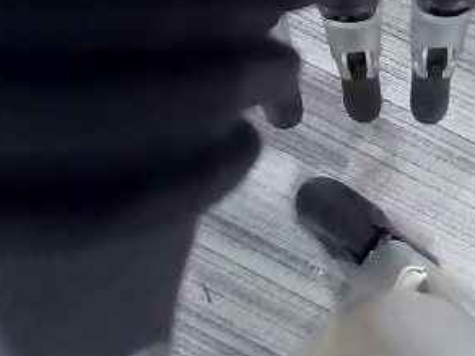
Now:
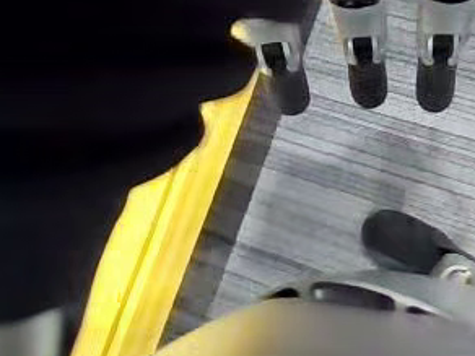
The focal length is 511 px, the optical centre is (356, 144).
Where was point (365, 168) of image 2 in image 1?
[312, 131]
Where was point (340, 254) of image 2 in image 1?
[270, 216]
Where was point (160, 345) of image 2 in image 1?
hidden
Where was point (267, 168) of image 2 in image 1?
hidden
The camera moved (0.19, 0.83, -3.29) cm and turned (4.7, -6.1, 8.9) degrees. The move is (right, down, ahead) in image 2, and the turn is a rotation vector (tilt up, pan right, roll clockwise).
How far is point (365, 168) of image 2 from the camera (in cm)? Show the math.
In image 1: (312, 131)
Lens distortion: small
Corrected for the turn = (312, 131) rotated by (-4.7, 6.1, -8.9) degrees = (368, 176)
Parallax in y = 176 - 168 = 8 px, too small to triangulate
Depth ≈ 62.9 cm
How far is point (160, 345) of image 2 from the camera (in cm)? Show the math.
In image 1: hidden, so can't triangulate
Depth ≈ 64.4 cm
